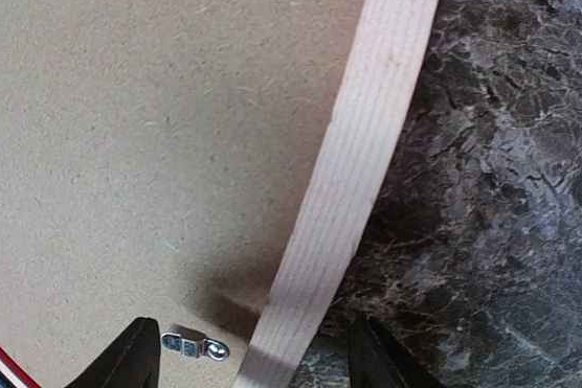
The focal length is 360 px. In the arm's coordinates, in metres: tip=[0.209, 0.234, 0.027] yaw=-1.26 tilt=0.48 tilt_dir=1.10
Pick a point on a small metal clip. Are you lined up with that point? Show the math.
Small metal clip: pixel (192, 344)
Where the gripper would land: (254, 336)
Gap right in the image ≈ -0.024 m
Gap up in the image ≈ -0.013 m
Image right, in the arm's axes = (cos(yaw), sin(yaw)) = (cos(-1.26), sin(-1.26)) = (0.306, -0.952)
Image up, in the arm's axes = (-sin(yaw), cos(yaw)) = (0.952, 0.306)
Move = gap right × image right + gap up × image up = -0.024 × (0.306, -0.952) + (-0.013) × (0.952, 0.306) = (-0.020, 0.019) m
Goal = tip + move = (0.209, 0.234) + (-0.020, 0.019) = (0.189, 0.253) m
Length of the move = √((-0.020)² + 0.019²) = 0.028 m
Lined up (within 0.02 m)? 0.028 ≥ 0.02, so no
